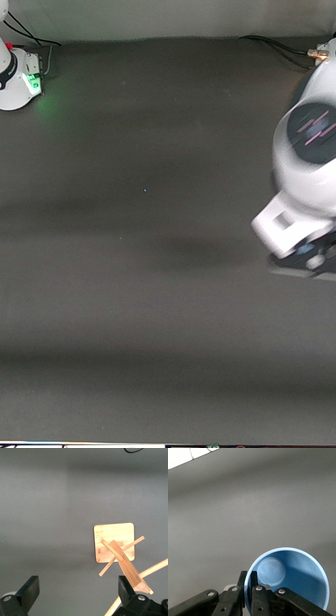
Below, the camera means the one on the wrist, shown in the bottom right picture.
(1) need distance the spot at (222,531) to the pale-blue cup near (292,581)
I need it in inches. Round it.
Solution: 18 in
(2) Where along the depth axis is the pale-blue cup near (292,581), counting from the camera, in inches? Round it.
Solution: 8 in
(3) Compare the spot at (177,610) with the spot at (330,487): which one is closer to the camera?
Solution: the spot at (177,610)
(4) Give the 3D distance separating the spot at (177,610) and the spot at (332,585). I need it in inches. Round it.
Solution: 21 in
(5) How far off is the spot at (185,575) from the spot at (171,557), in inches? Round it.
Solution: 5 in
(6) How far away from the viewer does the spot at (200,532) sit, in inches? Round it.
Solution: 25 in
